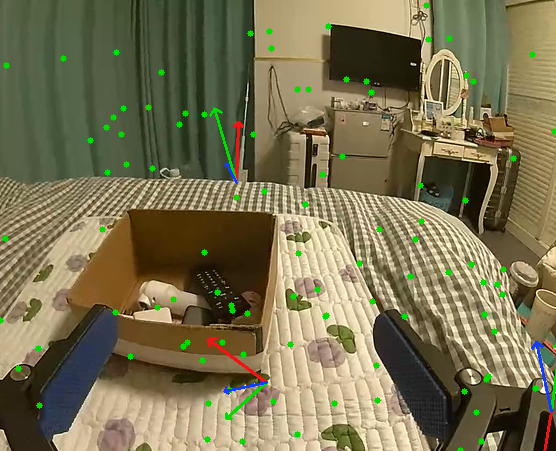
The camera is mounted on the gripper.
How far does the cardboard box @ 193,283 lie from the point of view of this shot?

43.5cm

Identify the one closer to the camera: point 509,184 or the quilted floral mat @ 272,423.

the quilted floral mat @ 272,423

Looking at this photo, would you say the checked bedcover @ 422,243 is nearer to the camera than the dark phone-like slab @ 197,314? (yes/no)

no

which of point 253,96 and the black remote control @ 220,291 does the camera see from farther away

point 253,96

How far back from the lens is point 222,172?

246.2cm

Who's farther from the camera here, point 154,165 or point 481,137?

point 154,165

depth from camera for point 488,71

193.4cm

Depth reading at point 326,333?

37.2cm

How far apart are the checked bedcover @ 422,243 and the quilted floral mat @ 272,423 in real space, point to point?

36.6cm

